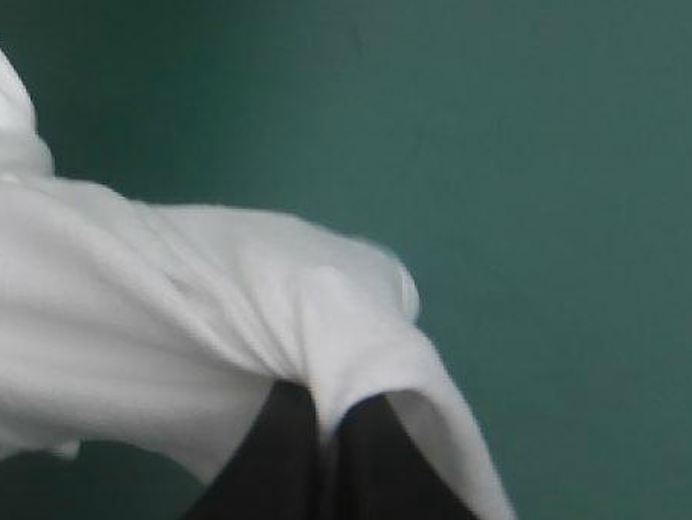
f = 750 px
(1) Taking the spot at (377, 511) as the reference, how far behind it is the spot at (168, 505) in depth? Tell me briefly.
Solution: Estimated 9.7 inches.
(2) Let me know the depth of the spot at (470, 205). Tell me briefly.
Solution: 13.0 inches.
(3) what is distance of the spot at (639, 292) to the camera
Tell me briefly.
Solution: Roughly 12.9 inches.
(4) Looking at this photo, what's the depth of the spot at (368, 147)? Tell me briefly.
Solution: The depth is 13.0 inches.
